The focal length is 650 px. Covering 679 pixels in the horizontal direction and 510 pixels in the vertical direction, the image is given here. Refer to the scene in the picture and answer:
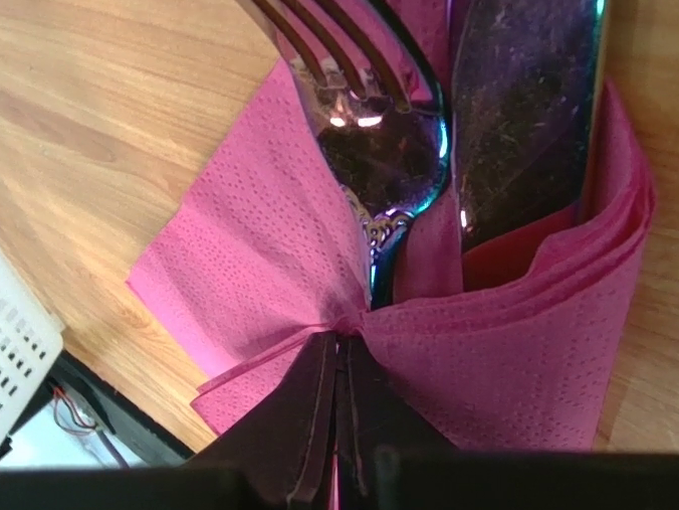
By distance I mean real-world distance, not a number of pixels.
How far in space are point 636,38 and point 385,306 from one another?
0.204 feet

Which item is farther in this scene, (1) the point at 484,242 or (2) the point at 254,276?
(2) the point at 254,276

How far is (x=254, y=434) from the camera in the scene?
8.7cm

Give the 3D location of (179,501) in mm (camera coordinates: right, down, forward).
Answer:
(-8, 12, 32)

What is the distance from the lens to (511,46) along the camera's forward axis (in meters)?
0.072

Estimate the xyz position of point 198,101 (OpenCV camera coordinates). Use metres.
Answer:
(-0.027, -0.030, 0.126)

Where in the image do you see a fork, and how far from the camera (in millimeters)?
(369, 124), 93 millimeters

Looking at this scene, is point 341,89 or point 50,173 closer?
point 341,89

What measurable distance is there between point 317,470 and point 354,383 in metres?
0.035

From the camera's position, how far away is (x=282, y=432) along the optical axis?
8.8 cm

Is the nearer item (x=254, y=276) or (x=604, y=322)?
(x=604, y=322)

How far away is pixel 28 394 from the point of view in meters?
0.407

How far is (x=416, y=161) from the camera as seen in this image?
9.2 cm

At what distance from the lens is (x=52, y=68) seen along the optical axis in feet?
0.536

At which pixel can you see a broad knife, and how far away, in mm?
(531,78), 73 mm

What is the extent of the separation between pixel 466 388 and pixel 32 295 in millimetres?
356

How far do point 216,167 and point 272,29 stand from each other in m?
0.045

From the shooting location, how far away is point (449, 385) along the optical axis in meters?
0.109

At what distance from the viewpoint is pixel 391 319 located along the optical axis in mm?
109
